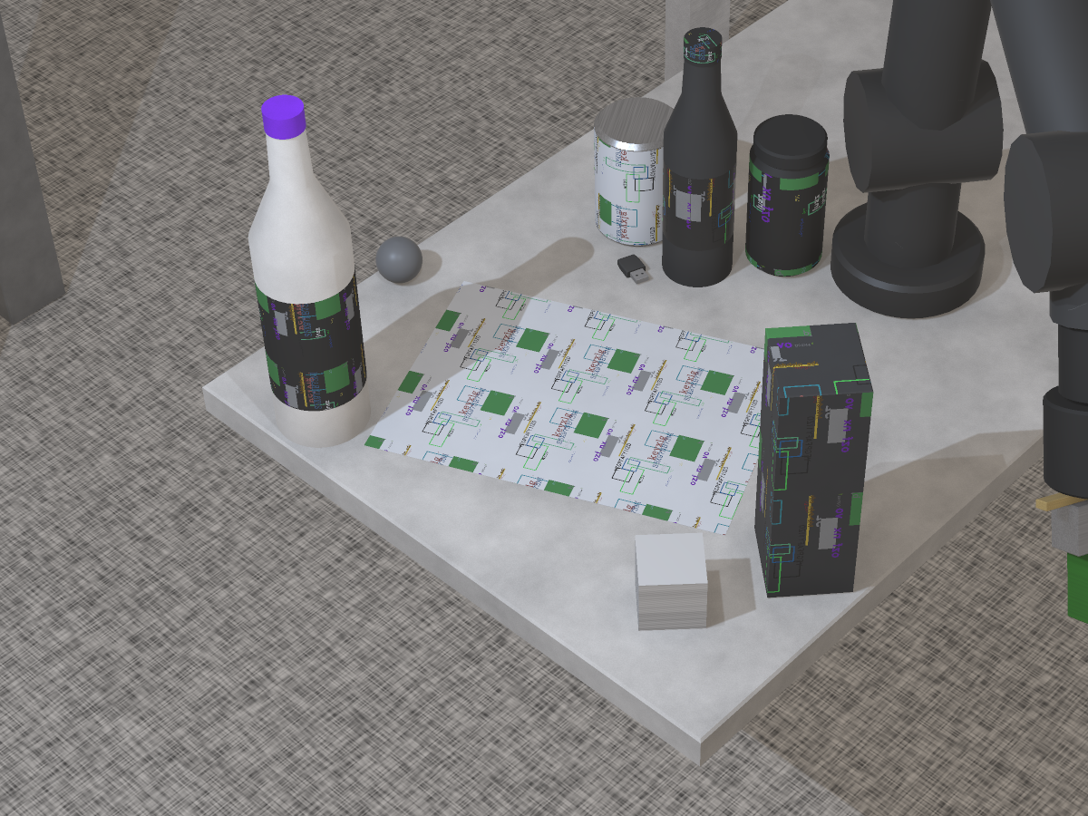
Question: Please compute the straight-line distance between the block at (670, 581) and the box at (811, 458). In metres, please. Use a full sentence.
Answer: The distance of the block at (670, 581) from the box at (811, 458) is about 0.14 m.

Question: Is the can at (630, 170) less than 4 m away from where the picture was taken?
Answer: yes

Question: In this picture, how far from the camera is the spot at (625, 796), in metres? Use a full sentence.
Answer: From where the picture was taken, the spot at (625, 796) is about 2.49 m away.

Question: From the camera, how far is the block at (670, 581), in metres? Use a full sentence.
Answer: From where the picture was taken, the block at (670, 581) is about 1.58 m away.

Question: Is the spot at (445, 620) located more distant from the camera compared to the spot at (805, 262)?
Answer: yes

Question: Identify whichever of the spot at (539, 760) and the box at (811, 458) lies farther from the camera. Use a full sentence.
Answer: Of the two, the spot at (539, 760) and the box at (811, 458), the farther is the spot at (539, 760).

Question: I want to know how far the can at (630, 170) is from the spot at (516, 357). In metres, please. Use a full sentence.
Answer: A straight line from the can at (630, 170) to the spot at (516, 357) would be 0.19 m long.

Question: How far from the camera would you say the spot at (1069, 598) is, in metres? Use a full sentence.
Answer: In this image, the depth of the spot at (1069, 598) is roughly 1.43 m.

